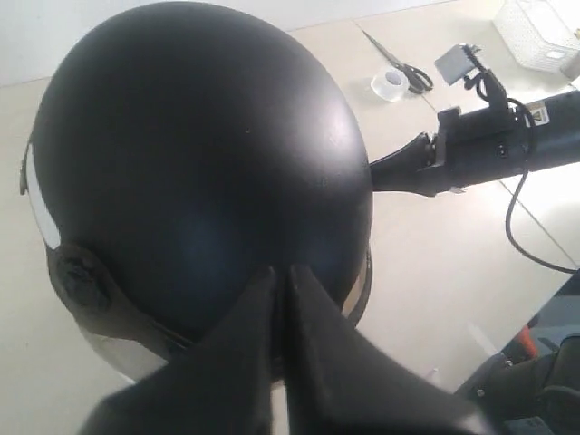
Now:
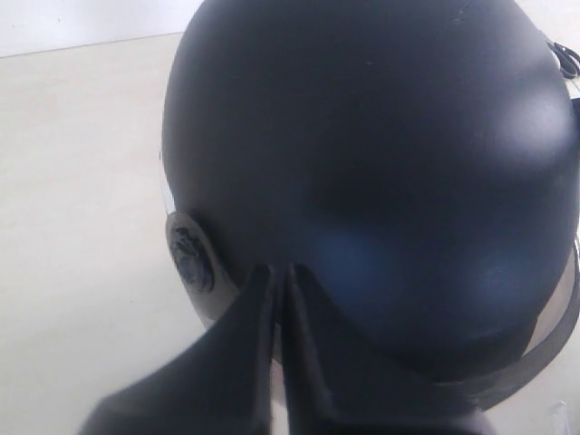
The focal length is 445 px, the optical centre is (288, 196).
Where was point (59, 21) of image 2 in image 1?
out of view
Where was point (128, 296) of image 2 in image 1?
[23, 341]
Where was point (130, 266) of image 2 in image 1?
[22, 311]
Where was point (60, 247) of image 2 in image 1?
out of view
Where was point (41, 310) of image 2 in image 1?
out of view
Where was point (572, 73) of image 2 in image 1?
[420, 88]
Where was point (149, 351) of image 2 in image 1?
[51, 390]
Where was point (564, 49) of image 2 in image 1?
[412, 68]
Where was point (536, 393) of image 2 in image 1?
[413, 363]
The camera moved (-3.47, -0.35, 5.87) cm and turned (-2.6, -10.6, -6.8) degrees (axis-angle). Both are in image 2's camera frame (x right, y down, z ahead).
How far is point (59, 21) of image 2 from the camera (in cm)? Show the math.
Match in image 1: out of view, so can't triangulate
Depth ≈ 57.8 cm
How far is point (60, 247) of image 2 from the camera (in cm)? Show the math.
Match in image 1: out of view, so can't triangulate
Depth ≈ 49.4 cm
